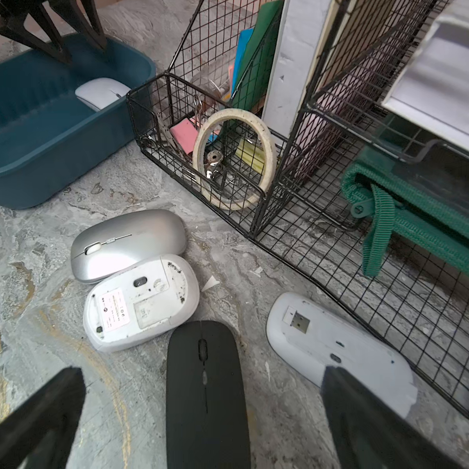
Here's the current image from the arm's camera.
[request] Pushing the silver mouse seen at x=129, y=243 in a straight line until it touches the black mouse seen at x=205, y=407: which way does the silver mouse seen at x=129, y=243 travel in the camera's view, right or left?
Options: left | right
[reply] right
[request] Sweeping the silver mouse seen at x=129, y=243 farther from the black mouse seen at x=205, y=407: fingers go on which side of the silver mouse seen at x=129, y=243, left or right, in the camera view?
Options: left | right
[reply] right
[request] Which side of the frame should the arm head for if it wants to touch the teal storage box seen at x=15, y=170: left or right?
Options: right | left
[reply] left
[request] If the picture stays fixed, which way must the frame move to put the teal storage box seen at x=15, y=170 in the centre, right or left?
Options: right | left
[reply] left
